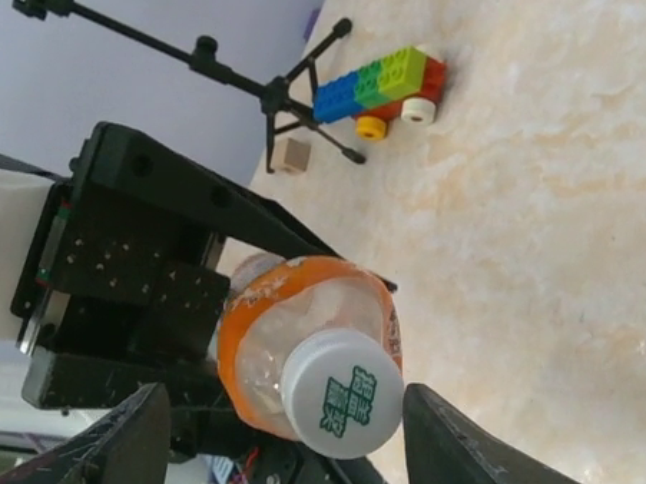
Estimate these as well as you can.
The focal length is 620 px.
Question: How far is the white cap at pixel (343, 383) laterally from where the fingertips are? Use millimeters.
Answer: right: 13 millimeters

